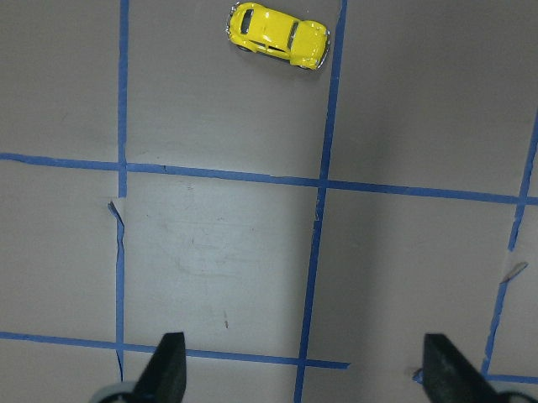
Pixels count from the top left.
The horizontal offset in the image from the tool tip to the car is 2.4 cm left.
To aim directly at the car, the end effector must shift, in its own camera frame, up.
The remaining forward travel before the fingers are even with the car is 27.2 cm.
